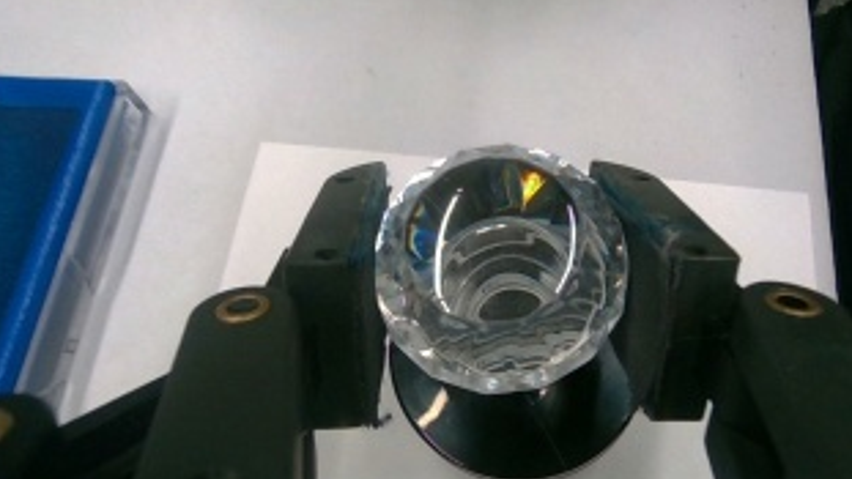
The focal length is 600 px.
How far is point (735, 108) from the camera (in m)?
0.159
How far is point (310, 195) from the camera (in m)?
0.160
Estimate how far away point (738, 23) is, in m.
0.169
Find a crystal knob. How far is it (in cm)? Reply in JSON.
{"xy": [499, 239], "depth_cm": 10.5}
